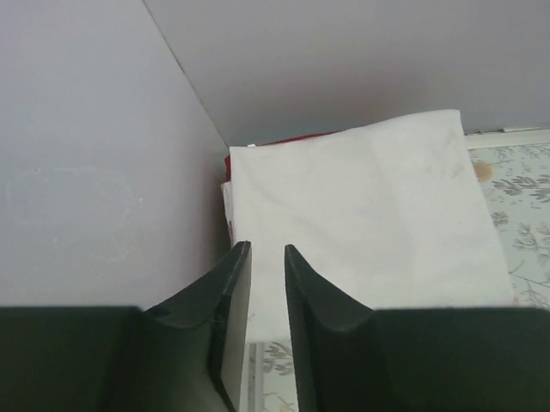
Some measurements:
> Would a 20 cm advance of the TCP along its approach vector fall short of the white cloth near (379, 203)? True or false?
false
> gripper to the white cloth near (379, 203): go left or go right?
right
